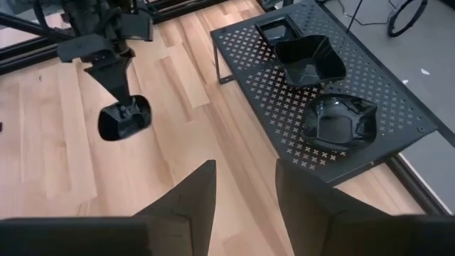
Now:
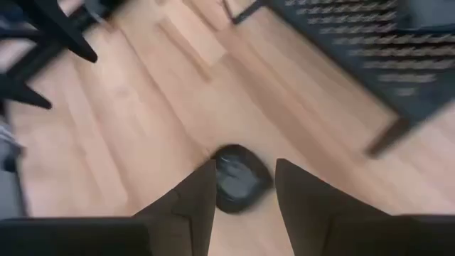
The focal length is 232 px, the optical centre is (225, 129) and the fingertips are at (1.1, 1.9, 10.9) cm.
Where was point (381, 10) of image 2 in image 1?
[303, 120]
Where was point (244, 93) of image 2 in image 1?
[213, 137]
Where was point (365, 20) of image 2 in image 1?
[294, 124]
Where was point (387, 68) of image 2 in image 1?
[297, 155]
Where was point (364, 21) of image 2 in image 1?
[293, 124]
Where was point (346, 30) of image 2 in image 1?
[283, 125]
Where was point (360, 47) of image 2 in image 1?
[288, 138]
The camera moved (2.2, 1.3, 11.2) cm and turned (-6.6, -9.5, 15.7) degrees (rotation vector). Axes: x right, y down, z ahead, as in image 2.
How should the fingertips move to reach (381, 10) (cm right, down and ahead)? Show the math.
Match in image 1: (303, 120)
Lens distortion: small
Corrected for the turn = (303, 120) rotated by (6.6, 9.5, -15.7) degrees = (340, 63)
Disparity in y = 63 - 10 = 53 px
Pixels from centre = 63 - 129 = -66 px
Depth = (focal length × move down - pixels from centre × move ahead) / disparity = (232 × 1.3 - (-66) × 11.2) / 53 = (301.6 - (-739.2)) / 53 = 1040.8 / 53 = 19.6 cm
Right of the camera ≈ 13.4 cm
Down from the camera ≈ -10.2 cm
From the fingertips = (right, down, depth) - fingertips = (13.4, -10.2, 19.6) - (1.1, 1.9, 10.9) = (12.3, -12.1, 8.7) cm
Between the fingers? no
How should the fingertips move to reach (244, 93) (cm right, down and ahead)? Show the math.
Match in image 1: (213, 137)
Lens distortion: small
Corrected for the turn = (213, 137) rotated by (6.6, 9.5, -15.7) degrees = (250, 108)
Disparity in y = 108 - 93 = 15 px
Pixels from centre = 108 - 129 = -21 px
Depth = (focal length × move down - pixels from centre × move ahead) / disparity = (232 × 1.3 - (-21) × 11.2) / 15 = (301.6 - (-235.2)) / 15 = 536.8 / 15 = 35.8 cm
Right of the camera = (x - centre x) × depth / focal length = (244 - 225) × 35.8 / 232 = 2.9 cm
Down from the camera = (y - centre y) × depth / focal length = (93 - 129) × 35.8 / 232 = -5.6 cm
From the fingertips = (right, down, depth) - fingertips = (2.9, -5.6, 35.8) - (1.1, 1.9, 10.9) = (1.8, -7.5, 24.9) cm
Between the fingers? no
